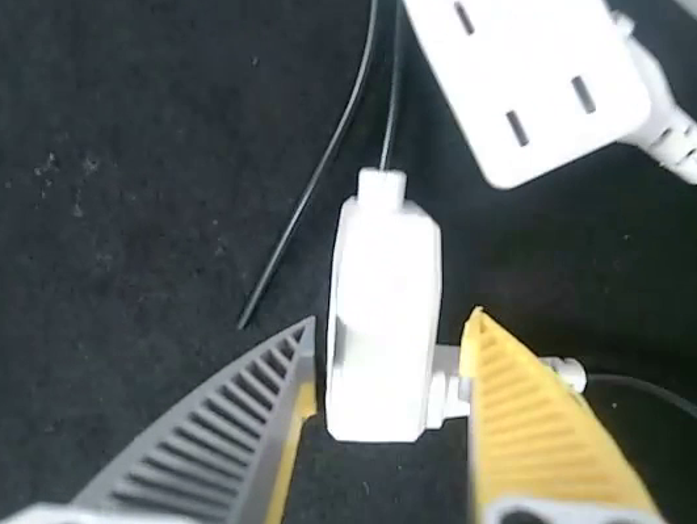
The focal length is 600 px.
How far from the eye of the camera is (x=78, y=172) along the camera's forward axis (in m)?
0.143

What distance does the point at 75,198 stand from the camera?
0.474 feet

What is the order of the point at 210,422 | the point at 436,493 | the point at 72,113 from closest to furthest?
the point at 210,422 → the point at 72,113 → the point at 436,493

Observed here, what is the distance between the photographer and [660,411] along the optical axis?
0.151 metres

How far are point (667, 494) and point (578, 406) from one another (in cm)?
8.6

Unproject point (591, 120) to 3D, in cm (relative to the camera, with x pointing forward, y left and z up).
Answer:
(10.1, -4.1, 2.4)

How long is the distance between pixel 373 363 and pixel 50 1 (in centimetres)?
10.7

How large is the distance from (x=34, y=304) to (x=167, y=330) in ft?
0.113

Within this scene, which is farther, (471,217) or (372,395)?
(471,217)

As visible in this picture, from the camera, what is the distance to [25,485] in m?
0.169

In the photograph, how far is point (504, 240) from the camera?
0.463ft

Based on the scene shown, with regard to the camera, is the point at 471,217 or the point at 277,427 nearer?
the point at 277,427

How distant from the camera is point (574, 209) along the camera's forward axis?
138 mm

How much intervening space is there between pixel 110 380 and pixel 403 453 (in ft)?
0.259

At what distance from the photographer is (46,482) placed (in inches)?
6.62

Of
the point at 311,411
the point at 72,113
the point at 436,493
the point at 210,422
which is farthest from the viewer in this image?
the point at 436,493

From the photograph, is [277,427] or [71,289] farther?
[71,289]

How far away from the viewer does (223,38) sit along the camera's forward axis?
132 mm

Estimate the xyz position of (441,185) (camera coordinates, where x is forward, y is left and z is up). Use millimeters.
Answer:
(138, -22, 18)

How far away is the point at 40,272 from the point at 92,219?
20mm

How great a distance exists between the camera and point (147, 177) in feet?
0.466

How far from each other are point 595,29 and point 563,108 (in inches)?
0.53

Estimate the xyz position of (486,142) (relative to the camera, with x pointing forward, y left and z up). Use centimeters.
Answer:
(10.7, -2.5, 2.2)
